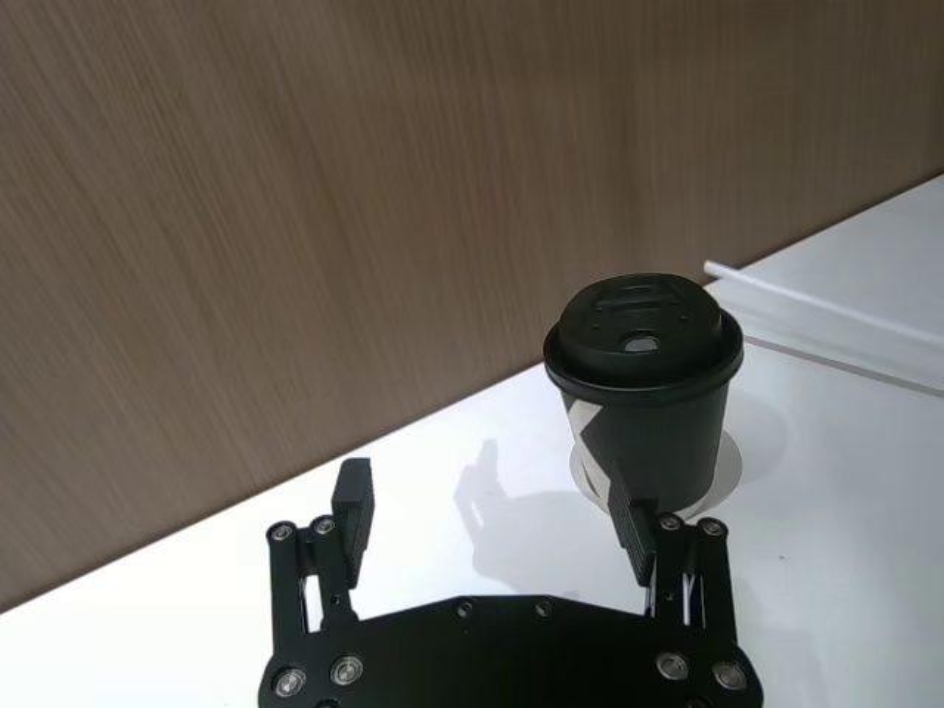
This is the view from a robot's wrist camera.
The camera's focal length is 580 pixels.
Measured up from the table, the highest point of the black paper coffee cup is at 11.1 centimeters.
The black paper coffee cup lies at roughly 23.4 centimeters from the camera.
